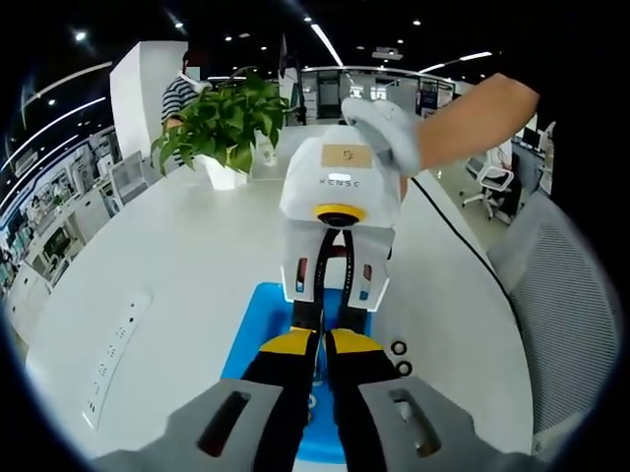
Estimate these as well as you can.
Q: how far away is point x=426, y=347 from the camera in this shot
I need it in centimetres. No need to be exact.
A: approximately 19 cm
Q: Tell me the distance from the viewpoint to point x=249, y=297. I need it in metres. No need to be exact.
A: approximately 0.27 m
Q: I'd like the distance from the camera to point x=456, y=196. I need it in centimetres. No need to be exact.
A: approximately 202 cm
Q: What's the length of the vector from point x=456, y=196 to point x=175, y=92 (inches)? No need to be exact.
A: approximately 111 in
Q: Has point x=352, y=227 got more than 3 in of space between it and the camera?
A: yes
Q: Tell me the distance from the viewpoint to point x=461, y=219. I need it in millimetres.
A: approximately 384 mm
